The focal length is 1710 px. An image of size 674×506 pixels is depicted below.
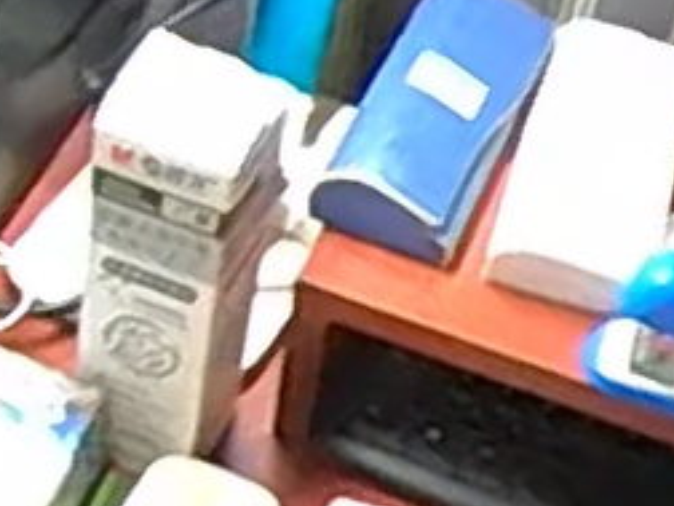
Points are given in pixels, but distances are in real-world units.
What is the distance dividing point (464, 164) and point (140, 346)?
6.34 inches

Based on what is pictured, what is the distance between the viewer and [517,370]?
0.679 metres

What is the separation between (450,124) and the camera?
737 millimetres

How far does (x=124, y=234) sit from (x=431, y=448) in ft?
0.609

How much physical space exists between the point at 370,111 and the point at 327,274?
0.077 m

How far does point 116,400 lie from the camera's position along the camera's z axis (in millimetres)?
689

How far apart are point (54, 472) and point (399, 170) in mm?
185

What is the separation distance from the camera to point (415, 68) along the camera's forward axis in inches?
29.15

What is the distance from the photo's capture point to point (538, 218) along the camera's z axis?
727 mm

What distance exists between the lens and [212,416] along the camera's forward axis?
0.745 meters

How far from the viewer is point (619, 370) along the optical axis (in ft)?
2.199

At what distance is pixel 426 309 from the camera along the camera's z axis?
0.694m

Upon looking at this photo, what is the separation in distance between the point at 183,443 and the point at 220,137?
6.09 inches

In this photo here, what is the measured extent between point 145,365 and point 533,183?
18.7 cm

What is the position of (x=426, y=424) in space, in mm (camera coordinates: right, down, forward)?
(39, 74, 749)

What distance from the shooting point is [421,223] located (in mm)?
688

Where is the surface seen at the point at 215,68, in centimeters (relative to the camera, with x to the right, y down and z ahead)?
(-4.3, -6.6, 60.6)

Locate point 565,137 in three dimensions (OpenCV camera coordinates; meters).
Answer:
(0.099, -0.050, 0.754)
